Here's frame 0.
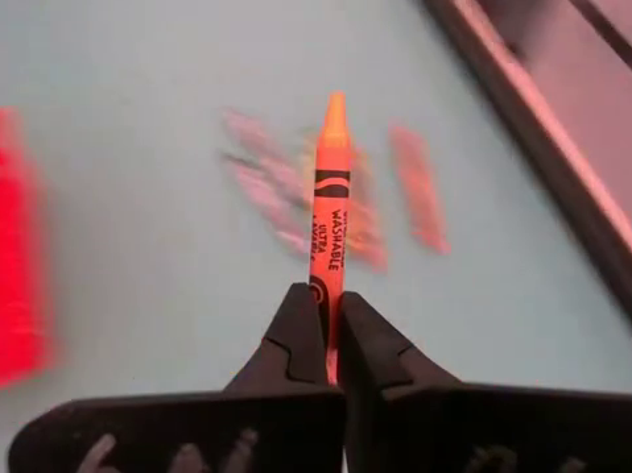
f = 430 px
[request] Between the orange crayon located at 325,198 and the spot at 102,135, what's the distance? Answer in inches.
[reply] 10.0
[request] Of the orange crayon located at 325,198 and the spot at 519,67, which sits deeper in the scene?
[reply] spot at 519,67
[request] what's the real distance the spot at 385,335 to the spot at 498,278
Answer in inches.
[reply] 8.4
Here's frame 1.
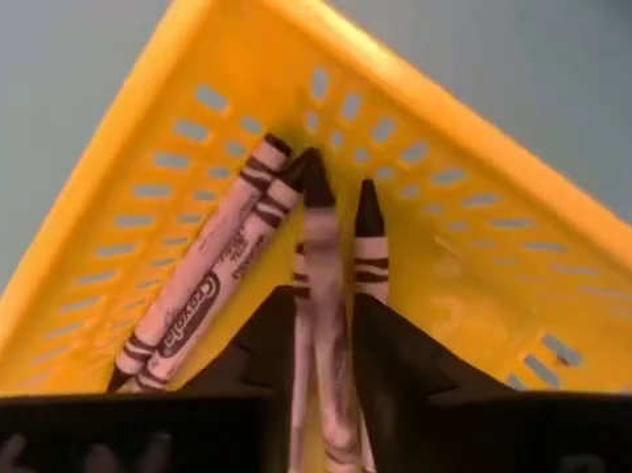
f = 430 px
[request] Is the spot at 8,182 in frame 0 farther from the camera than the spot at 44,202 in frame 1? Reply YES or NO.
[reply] YES
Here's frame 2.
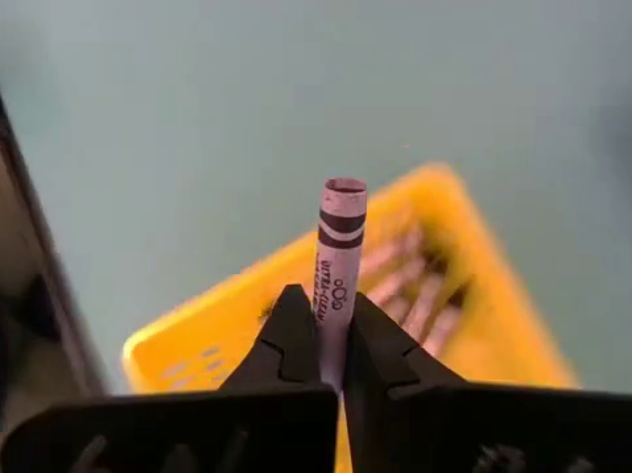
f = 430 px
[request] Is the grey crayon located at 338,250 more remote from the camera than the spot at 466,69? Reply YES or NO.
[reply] NO
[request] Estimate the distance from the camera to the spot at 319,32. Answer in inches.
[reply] 8.2
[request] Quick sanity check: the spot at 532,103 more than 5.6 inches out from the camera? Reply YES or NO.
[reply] YES
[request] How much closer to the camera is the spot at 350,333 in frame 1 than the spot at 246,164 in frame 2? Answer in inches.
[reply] 4.9
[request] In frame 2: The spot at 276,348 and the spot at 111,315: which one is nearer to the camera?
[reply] spot at 276,348
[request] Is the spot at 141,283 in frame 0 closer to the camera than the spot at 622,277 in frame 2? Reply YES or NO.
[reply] NO
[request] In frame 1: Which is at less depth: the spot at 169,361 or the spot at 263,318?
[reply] spot at 263,318
